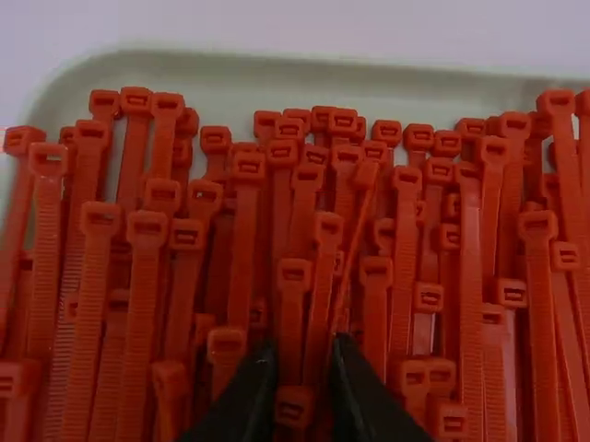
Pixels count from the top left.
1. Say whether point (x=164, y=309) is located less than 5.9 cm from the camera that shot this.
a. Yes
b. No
b
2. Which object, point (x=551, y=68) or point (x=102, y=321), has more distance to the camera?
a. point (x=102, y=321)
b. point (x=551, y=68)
b
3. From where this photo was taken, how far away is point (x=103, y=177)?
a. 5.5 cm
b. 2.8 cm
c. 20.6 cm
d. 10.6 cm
d
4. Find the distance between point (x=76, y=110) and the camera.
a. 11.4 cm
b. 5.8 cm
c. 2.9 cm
a
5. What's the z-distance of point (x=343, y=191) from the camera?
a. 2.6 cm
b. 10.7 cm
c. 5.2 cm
b
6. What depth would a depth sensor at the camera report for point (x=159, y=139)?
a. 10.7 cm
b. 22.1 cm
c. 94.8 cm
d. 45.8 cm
a
